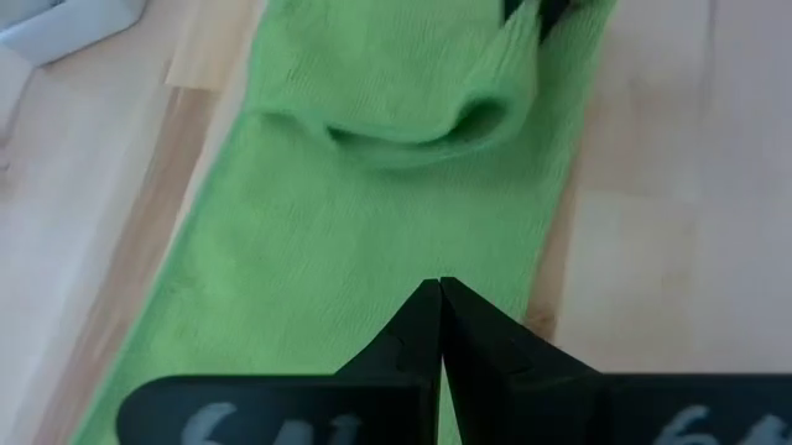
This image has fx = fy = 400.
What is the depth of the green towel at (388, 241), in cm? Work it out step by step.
True size ≈ 15.4 cm
Edge pixels: (216, 164), (525, 303)
Apparent size = √((525 − 216)² + (303 − 164)²) = 339 px
Depth = focal length × true size / apparent size = 400 × 15.4 / 339 = 18.2 cm
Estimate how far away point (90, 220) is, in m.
0.20
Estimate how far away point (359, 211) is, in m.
0.17
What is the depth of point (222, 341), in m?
0.17
